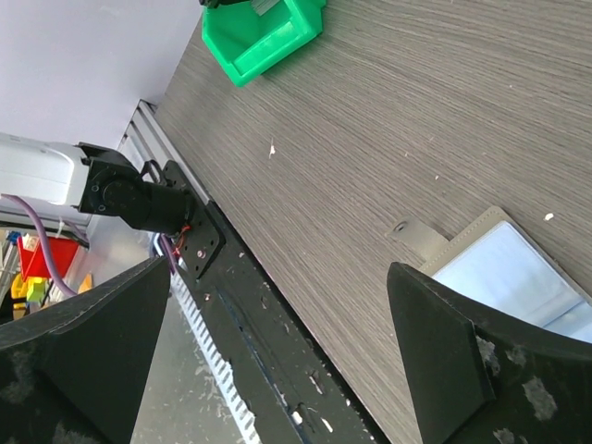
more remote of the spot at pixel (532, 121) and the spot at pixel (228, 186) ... the spot at pixel (228, 186)
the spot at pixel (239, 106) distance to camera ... 50.7 cm
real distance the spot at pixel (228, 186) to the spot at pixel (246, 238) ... 8.1 cm
